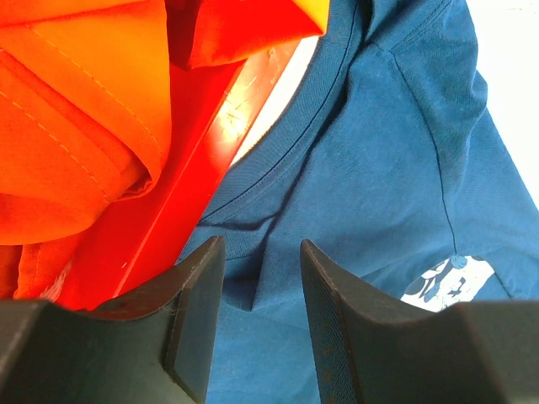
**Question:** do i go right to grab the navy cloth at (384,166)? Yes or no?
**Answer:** yes

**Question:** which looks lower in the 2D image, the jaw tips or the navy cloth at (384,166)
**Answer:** the jaw tips

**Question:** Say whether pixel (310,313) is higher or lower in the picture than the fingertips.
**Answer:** lower

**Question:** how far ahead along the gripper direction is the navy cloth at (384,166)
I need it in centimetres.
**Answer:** 8.3

